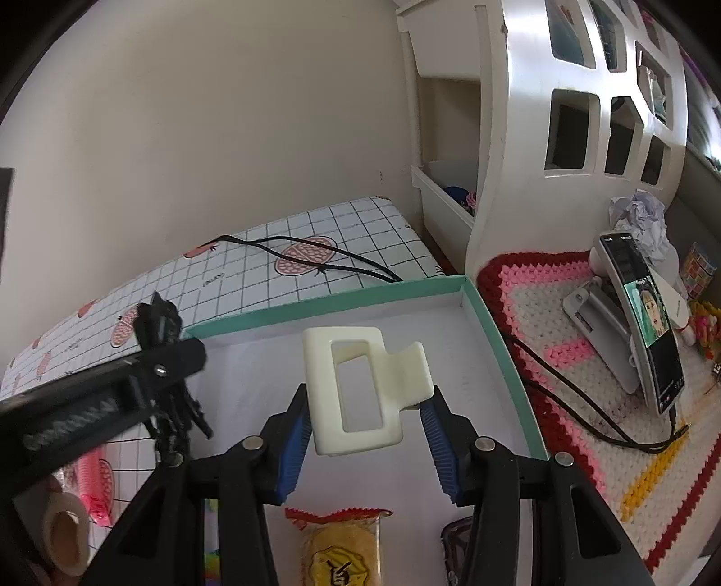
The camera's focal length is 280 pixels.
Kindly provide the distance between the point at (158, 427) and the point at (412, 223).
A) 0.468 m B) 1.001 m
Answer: A
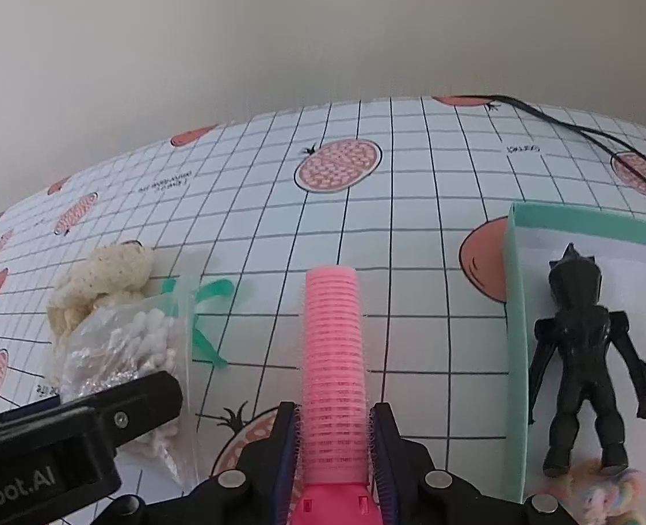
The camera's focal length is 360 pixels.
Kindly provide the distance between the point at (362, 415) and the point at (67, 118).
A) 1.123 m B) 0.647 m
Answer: B
